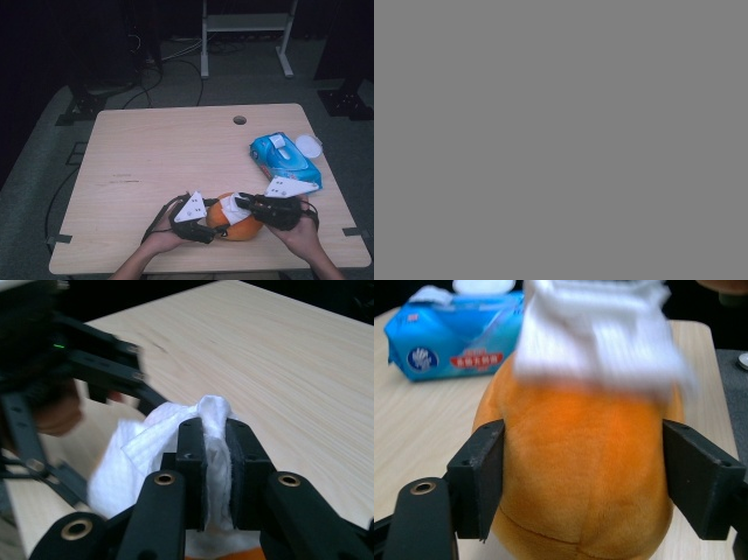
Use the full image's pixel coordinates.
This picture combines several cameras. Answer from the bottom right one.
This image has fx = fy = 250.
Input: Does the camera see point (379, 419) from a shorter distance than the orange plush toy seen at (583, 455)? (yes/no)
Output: No
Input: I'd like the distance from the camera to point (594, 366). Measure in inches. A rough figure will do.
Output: 3 inches
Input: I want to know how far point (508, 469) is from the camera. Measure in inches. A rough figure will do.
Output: 3 inches
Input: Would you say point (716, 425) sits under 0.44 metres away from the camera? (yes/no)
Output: Yes
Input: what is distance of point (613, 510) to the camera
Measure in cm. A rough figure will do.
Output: 7 centimetres
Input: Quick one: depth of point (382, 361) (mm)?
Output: 362 millimetres
